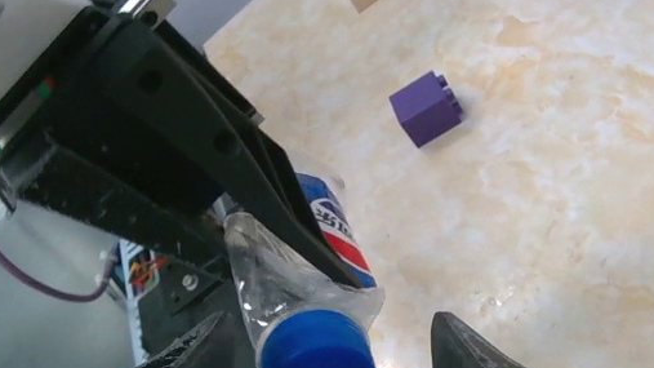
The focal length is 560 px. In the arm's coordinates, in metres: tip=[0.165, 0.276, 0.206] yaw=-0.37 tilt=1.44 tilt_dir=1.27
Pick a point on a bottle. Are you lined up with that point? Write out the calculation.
Bottle: at (308, 316)
Going straight down, the gripper lands at: (333, 323)
Gap right in the picture ≈ -0.004 m
Gap up in the picture ≈ 0.001 m
Picture right, in the arm's axes = (cos(yaw), sin(yaw)) = (cos(-0.37), sin(-0.37)) = (0.932, -0.362)
Picture up, in the arm's axes = (-sin(yaw), cos(yaw)) = (0.362, 0.932)
Move = gap right × picture right + gap up × picture up = -0.004 × (0.932, -0.362) + 0.001 × (0.362, 0.932) = (-0.003, 0.002) m
Goal = tip + move = (0.165, 0.276) + (-0.003, 0.002) = (0.162, 0.278) m
Distance to move = √((-0.003)² + 0.002²) = 0.004 m
Lined up (within 0.02 m)? 0.004 < 0.02, so yes
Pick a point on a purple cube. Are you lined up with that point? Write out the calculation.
Purple cube: at (426, 103)
Going straight down, the gripper lands at: (333, 323)
Gap right in the picture ≈ -0.018 m (measured in the arm's xy plane; from this camera angle, the point appears right of the landing spot)
Gap up in the picture ≈ 0.235 m
Picture right, in the arm's axes = (cos(yaw), sin(yaw)) = (cos(-0.37), sin(-0.37)) = (0.932, -0.362)
Picture up, in the arm's axes = (-sin(yaw), cos(yaw)) = (0.362, 0.932)
Move = gap right × picture right + gap up × picture up = -0.018 × (0.932, -0.362) + 0.235 × (0.362, 0.932) = (0.068, 0.226) m
Goal = tip + move = (0.165, 0.276) + (0.068, 0.226) = (0.233, 0.502) m
Distance to move = √(0.068² + 0.226²) = 0.236 m
Lined up (within 0.02 m)? 0.236 ≥ 0.02, so no
